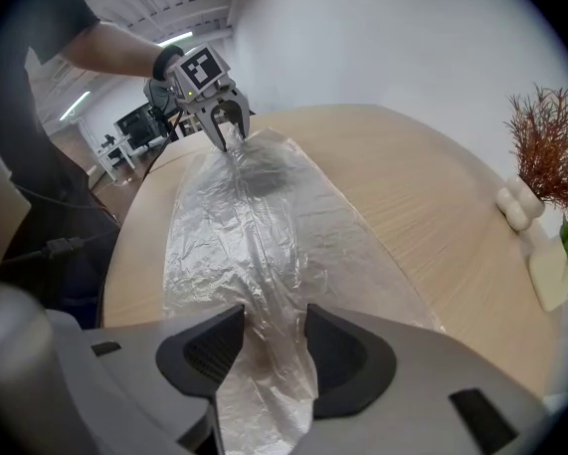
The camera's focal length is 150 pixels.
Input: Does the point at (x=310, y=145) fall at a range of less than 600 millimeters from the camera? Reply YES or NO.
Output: YES.
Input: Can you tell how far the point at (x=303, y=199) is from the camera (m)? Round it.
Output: About 0.18 meters from the camera.
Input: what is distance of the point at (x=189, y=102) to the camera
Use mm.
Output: Depth: 193 millimeters.
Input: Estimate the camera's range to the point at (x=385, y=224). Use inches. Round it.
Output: The camera is 6 inches from the point at (x=385, y=224).
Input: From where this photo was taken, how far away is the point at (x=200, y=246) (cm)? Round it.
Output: Close to 15 centimeters.
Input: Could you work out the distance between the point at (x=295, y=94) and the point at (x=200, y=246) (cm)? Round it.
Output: Estimated: 195 centimeters.
